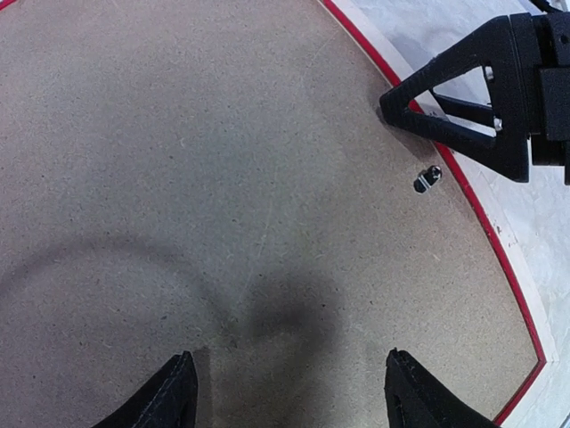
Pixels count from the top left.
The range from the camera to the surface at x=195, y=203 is 13 cm.
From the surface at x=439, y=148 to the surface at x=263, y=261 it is 12 cm.
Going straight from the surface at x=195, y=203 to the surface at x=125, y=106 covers 6 cm.
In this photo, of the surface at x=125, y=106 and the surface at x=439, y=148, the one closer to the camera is the surface at x=125, y=106.
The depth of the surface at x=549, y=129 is 8 cm.
